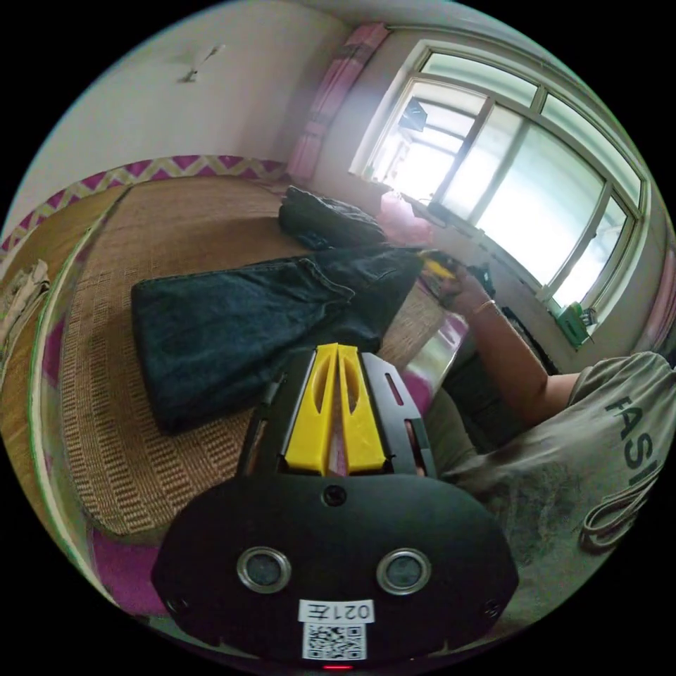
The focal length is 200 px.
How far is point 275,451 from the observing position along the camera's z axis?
2.46 inches

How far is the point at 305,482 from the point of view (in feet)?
0.163

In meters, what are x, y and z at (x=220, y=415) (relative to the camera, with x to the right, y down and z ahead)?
(-0.134, 0.078, 0.189)

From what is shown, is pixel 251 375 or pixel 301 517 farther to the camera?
pixel 251 375

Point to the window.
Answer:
[507, 183]

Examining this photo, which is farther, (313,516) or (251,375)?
(251,375)

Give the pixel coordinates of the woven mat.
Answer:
(141, 451)

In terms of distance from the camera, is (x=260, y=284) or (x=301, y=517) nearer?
(x=301, y=517)

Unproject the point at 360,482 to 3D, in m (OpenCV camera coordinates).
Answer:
(0.005, 0.040, 0.050)

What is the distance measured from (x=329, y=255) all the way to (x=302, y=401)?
0.538 meters

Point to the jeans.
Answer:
[239, 331]

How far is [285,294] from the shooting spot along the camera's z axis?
0.330m

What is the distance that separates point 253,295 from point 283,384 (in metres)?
0.247

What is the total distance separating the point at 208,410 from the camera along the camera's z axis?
181 millimetres

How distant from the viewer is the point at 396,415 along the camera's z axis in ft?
0.251

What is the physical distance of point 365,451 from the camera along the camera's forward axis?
6.5cm

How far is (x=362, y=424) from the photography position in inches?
2.92

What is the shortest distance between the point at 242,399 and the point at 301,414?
0.542 feet

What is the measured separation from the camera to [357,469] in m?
0.060

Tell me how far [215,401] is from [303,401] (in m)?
0.163
